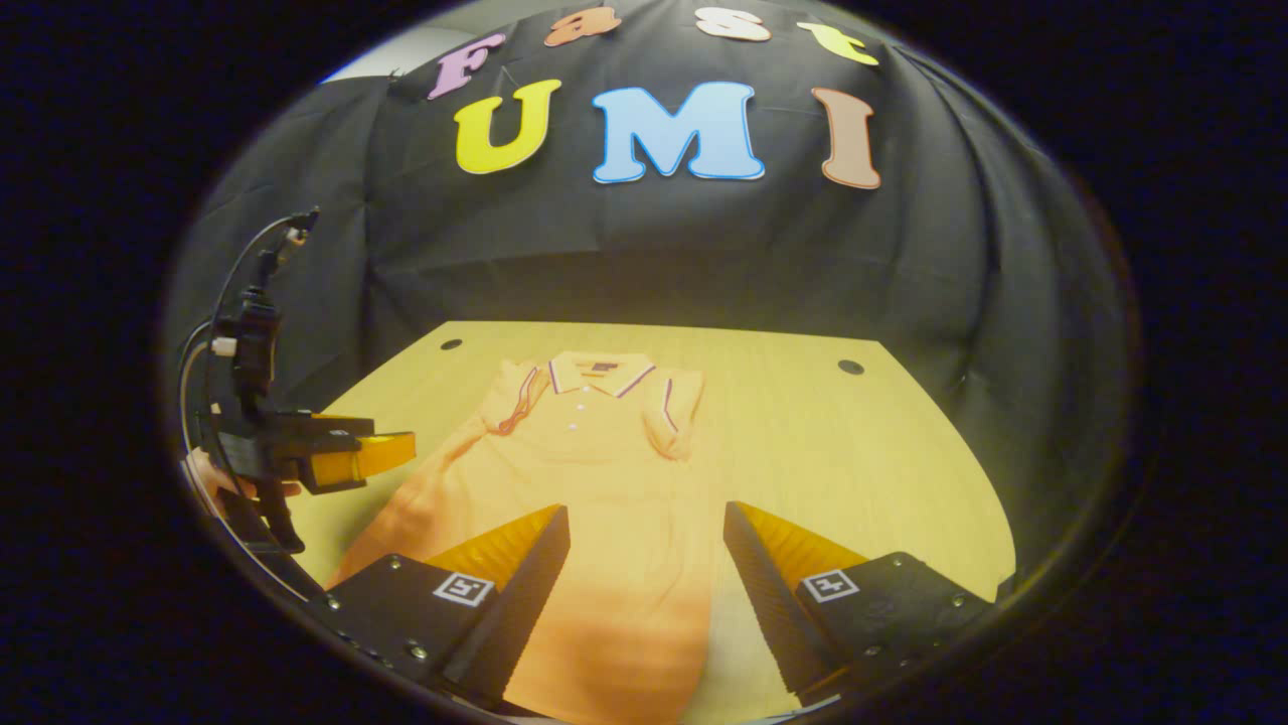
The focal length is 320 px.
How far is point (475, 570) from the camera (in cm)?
7.8
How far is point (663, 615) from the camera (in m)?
0.18
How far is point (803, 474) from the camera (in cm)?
31.5
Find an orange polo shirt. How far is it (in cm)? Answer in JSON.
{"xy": [575, 439], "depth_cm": 38.4}
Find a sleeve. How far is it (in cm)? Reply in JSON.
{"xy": [677, 389], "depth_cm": 44.7}
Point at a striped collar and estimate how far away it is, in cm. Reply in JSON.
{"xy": [615, 371], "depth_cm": 52.4}
